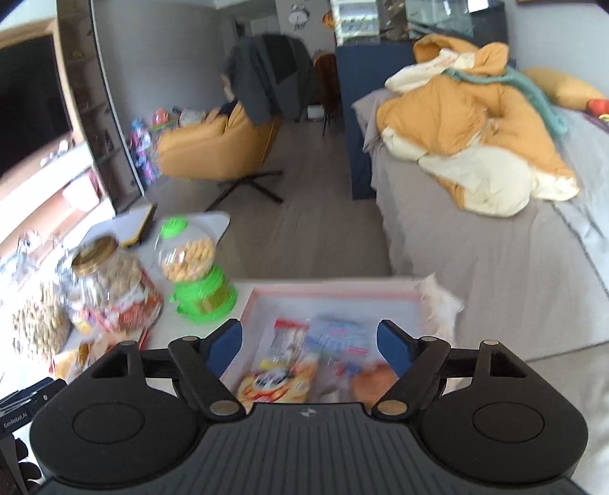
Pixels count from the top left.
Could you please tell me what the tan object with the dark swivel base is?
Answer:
It is an armchair.
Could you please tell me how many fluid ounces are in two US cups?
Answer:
16 fluid ounces
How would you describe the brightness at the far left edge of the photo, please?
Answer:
Very bright and overexposed
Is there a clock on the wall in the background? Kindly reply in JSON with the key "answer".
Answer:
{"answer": "yes"}
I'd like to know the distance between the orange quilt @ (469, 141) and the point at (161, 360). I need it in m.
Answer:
roughly 0.861 meters
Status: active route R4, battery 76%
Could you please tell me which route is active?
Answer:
R4
